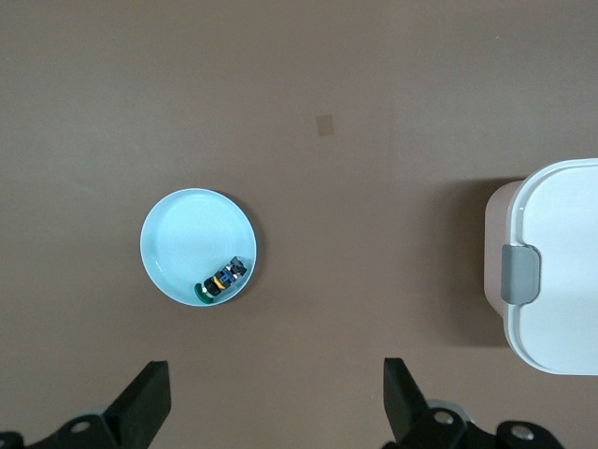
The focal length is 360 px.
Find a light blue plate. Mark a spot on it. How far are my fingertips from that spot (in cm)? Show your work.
Where the fingertips would meet: pixel (279, 365), depth ≈ 16.4 cm
Light blue plate: pixel (187, 238), depth ≈ 57.6 cm
Forward = object depth − fingertip depth = 57.6 − 16.4 = 41.2 cm
Right of the fingertips ≈ -17.2 cm
Down from the fingertips ≈ -4.5 cm
Total distance = √(forward² + right² + down²) = √(41.2² + (-17.2)² + (-4.5)²) = 44.9 cm
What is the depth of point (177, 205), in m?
0.569
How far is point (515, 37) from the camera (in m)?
0.490
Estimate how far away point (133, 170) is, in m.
0.570
